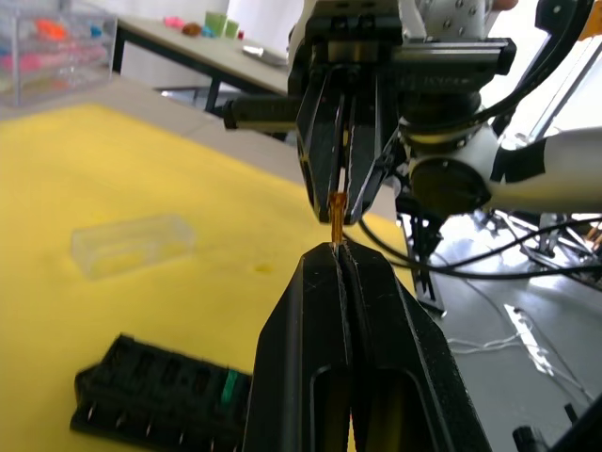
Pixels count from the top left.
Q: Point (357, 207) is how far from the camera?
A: Looks like 10.3 cm.
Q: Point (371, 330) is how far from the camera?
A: Looks like 6.2 cm.
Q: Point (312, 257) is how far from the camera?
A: Looks like 8.0 cm.
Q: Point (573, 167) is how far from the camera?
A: Looks like 27.2 cm.
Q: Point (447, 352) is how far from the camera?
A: Looks like 6.1 cm.
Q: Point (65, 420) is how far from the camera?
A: Looks like 18.7 cm.
